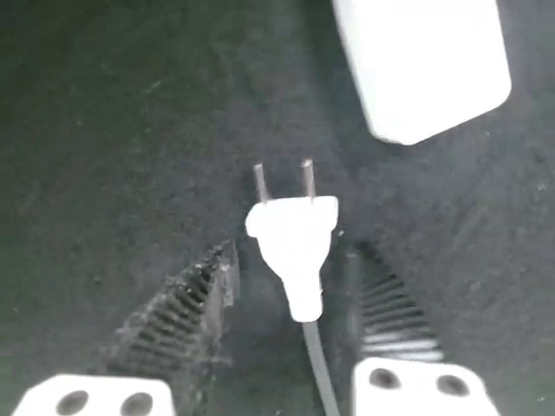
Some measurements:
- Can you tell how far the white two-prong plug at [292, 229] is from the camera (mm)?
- 106 millimetres.
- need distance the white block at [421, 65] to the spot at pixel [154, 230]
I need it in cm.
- 8.1 centimetres.
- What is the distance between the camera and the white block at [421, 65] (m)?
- 0.090 metres.
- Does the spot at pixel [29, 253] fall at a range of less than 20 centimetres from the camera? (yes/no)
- Yes.
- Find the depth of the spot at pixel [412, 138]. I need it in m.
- 0.097 metres.
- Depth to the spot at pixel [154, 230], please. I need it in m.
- 0.112 metres.
